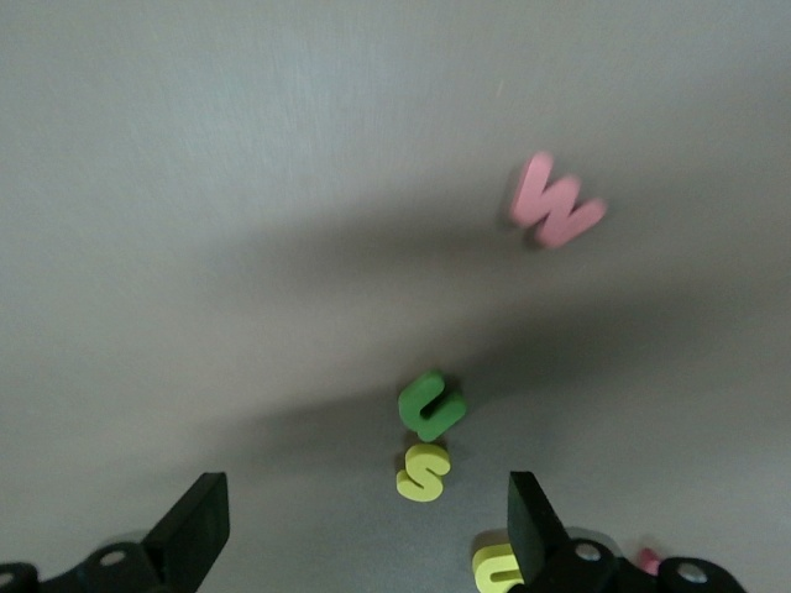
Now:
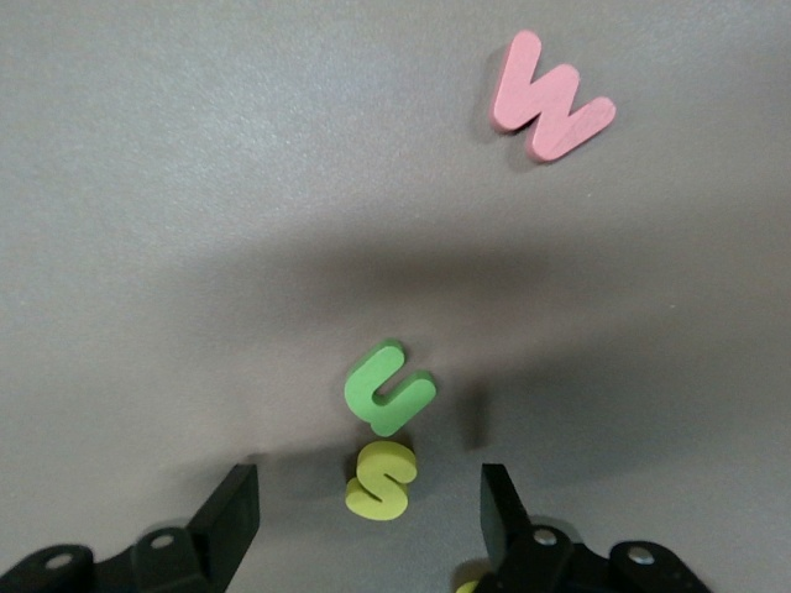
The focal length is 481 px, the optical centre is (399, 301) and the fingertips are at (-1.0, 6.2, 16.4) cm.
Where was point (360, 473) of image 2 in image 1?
[408, 466]
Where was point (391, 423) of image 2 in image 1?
[432, 432]
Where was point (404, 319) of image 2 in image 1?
[445, 356]
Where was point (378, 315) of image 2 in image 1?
[425, 354]
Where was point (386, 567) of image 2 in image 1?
[422, 535]
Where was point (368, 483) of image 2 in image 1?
[414, 474]
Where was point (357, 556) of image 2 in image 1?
[402, 527]
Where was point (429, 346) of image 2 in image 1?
[463, 375]
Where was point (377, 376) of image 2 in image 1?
[424, 399]
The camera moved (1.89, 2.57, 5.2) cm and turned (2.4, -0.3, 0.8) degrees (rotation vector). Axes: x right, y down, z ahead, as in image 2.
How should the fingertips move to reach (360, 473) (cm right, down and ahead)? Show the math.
In image 1: (408, 466)
Lens distortion: small
Without the rotation = (408, 466) rotated by (-2.4, 0.3, -0.8) degrees = (413, 489)
Parallax in x = 413 - 360 = 53 px
Pixels from centre = 413 - 399 = 14 px
Depth = (focal length * move right - pixels from centre * move ahead) / parallax = (481 * 1.89 - 14 * 5.2) / 53 = (909.09 - 72.8) / 53 = 836.29 / 53 = 15.8 cm
Right of the camera = (x - centre x) * depth / focal length = (360 - 399) * 15.8 / 481 = -1.3 cm
Down from the camera = (y - centre y) * depth / focal length = (473 - 301) * 15.8 / 481 = 5.6 cm
From the fingertips = (right, down, depth) - fingertips = (-1.3, 5.6, 15.8) - (-1.0, 6.2, 16.4) = (-0.3, -0.6, -0.6) cm
Between the fingers? yes
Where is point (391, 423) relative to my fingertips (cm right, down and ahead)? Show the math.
In image 1: (432, 432)
Lens distortion: small
Without the rotation = (432, 432) rotated by (-2.4, 0.3, -0.8) degrees = (437, 453)
Parallax in x = 437 - 391 = 46 px
Pixels from centre = 437 - 399 = 38 px
Depth = (focal length * move right - pixels from centre * move ahead) / parallax = (481 * 1.89 - 38 * 5.2) / 46 = (909.09 - 197.6) / 46 = 711.49 / 46 = 15.5 cm
Right of the camera = (x - centre x) * depth / focal length = (391 - 399) * 15.5 / 481 = -0.3 cm
Down from the camera = (y - centre y) * depth / focal length = (423 - 301) * 15.5 / 481 = 3.9 cm
From the fingertips = (right, down, depth) - fingertips = (-0.3, 3.9, 15.5) - (-1.0, 6.2, 16.4) = (0.7, -2.3, -0.9) cm
Between the fingers? no
